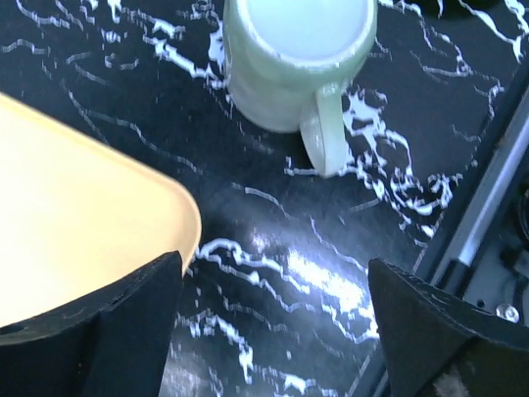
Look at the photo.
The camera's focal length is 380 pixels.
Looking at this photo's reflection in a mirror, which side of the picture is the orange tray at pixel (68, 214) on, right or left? right
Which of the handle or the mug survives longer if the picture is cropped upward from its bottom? the mug
